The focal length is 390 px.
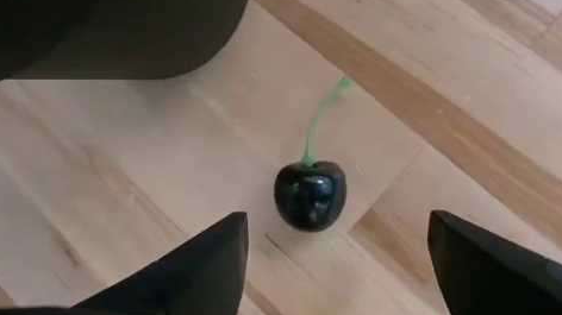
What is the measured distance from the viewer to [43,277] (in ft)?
0.608

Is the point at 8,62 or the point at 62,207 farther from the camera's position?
the point at 62,207

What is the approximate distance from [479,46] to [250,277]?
0.394 feet

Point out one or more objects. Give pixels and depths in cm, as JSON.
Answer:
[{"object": "cherry", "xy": [308, 194], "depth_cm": 12.6}]

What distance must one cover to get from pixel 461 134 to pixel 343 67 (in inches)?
1.90

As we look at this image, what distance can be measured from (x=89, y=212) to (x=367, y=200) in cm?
12.3

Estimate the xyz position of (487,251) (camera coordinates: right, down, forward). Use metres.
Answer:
(0.042, 0.019, 0.074)

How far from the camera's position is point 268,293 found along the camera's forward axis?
15.2 cm

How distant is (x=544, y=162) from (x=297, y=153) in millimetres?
86

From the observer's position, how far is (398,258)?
0.137 meters

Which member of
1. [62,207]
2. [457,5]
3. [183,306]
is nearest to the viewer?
[183,306]

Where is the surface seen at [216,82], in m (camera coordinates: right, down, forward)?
(-0.026, -0.030, 0.158)

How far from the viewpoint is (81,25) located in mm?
82

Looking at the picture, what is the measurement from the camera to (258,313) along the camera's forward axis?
0.502 feet

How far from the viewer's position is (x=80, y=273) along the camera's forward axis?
179 mm

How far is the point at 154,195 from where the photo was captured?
0.167 meters

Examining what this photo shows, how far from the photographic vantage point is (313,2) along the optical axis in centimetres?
14.5

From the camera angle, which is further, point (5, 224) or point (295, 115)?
point (5, 224)
